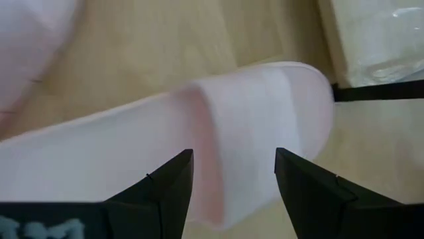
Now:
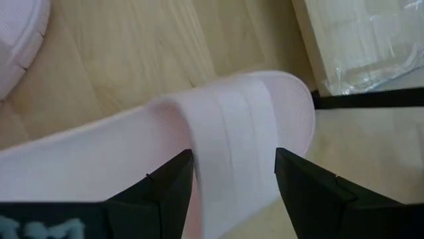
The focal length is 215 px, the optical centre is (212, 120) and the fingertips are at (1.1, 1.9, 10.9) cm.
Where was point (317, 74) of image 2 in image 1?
[338, 65]
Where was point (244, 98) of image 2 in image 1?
[265, 89]
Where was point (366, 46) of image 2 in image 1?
[389, 40]
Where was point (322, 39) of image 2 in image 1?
[345, 31]
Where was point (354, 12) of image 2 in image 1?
[377, 8]
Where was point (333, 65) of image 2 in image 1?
[355, 58]
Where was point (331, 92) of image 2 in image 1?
[351, 84]
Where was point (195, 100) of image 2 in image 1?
[219, 88]
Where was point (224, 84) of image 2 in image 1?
[247, 74]
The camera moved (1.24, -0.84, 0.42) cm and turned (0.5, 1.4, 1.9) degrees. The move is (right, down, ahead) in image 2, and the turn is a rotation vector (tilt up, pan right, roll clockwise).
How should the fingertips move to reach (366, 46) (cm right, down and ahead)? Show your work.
In image 1: (389, 40)
Lens distortion: small, but the shift is too small to rely on once the turn is undone
Estimated depth ≈ 18.2 cm
Right of the camera ≈ 13.1 cm
Down from the camera ≈ -6.4 cm
Offset = (right, down, depth) − fingertips = (13.1, -6.4, 18.2) − (1.1, 1.9, 10.9) = (12.0, -8.3, 7.3) cm
If I closed now, would that point be between the fingertips? no
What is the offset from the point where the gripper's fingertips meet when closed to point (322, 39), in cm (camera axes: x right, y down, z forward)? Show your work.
In image 1: (345, 31)
Lens distortion: small, but the shift is too small to rely on once the turn is undone
Estimated depth ≈ 16.5 cm
Right of the camera = (x − centre x) × depth ÷ focal length = (322 − 212) × 16.5 ÷ 215 = 8.4 cm
Down from the camera = (y − centre y) × depth ÷ focal length = (39 − 120) × 16.5 ÷ 215 = -6.2 cm
Offset = (right, down, depth) − fingertips = (8.4, -6.2, 16.5) − (1.1, 1.9, 10.9) = (7.3, -8.1, 5.6) cm
If I closed now, would that point be between the fingertips? no
